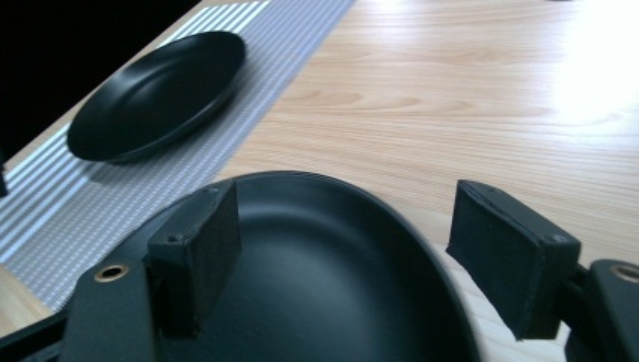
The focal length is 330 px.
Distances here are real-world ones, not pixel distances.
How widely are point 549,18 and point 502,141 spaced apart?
5.60 inches

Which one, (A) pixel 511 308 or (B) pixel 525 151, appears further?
(B) pixel 525 151

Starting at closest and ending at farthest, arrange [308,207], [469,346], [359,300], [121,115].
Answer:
[469,346], [359,300], [308,207], [121,115]

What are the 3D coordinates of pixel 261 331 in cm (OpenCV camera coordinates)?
(-3.0, 7.9, 17.2)

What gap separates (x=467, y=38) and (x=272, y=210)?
0.746 ft

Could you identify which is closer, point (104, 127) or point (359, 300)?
point (359, 300)

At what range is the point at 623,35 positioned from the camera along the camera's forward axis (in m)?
0.230

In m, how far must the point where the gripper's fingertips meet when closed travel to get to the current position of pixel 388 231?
0.063

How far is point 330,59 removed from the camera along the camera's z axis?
0.330 meters

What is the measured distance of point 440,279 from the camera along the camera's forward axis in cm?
14.0

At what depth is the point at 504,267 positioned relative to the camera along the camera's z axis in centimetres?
7.5

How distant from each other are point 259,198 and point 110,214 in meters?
0.162

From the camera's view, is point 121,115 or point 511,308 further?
point 121,115

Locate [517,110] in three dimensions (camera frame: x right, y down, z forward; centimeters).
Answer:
(13.3, -4.7, 21.8)

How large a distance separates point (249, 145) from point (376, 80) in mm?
124

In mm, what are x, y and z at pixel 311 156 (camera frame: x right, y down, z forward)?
(-6, -19, 252)

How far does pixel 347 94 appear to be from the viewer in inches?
11.29

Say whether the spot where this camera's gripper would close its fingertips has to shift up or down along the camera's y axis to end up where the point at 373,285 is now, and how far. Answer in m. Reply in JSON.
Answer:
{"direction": "down", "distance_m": 0.046}

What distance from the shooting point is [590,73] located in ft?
0.718

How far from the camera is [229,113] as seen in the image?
32.3 cm

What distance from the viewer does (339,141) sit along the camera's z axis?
0.252 metres

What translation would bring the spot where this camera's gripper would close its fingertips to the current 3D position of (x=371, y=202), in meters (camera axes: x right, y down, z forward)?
(0.019, 0.005, 0.061)

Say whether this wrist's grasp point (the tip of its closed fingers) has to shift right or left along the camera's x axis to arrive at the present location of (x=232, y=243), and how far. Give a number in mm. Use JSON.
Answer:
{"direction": "left", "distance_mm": 33}

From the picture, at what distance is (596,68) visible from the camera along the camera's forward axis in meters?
0.220

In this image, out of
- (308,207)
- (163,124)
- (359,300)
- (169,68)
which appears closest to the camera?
(359,300)

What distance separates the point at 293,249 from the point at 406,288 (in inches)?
2.71

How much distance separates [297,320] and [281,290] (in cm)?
2.0
